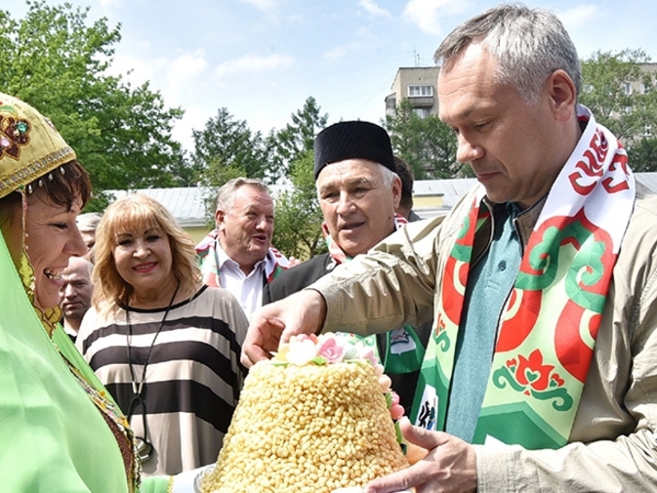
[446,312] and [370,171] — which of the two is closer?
[446,312]

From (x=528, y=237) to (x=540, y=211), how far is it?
11cm

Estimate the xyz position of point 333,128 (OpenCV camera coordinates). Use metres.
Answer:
(0.03, -0.73, 4.22)

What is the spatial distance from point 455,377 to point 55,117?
2267 centimetres

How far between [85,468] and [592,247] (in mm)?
1660

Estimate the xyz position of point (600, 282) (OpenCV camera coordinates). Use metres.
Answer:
(0.82, 0.11, 2.08)

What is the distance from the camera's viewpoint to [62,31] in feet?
88.1

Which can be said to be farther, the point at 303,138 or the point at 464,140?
the point at 303,138

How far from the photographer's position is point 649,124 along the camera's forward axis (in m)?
62.2

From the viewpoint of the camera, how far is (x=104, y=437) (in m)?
2.06

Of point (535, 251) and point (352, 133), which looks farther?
point (352, 133)

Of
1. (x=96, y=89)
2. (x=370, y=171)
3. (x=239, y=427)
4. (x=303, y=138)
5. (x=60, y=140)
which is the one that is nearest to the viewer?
(x=239, y=427)

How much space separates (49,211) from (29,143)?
0.23 m

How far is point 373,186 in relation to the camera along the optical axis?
4.10m

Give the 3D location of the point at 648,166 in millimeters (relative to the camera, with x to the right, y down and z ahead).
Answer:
(29234, -7316, 63324)

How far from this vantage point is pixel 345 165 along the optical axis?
4.13 metres

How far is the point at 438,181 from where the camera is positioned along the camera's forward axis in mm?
44630

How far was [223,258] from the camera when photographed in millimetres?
6039

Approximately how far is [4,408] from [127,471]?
2.37 ft

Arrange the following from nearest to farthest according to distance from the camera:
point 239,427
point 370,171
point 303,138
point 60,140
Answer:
point 239,427 → point 60,140 → point 370,171 → point 303,138

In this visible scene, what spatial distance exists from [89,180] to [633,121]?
216ft

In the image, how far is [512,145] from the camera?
89.9 inches

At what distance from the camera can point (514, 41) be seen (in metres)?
2.25
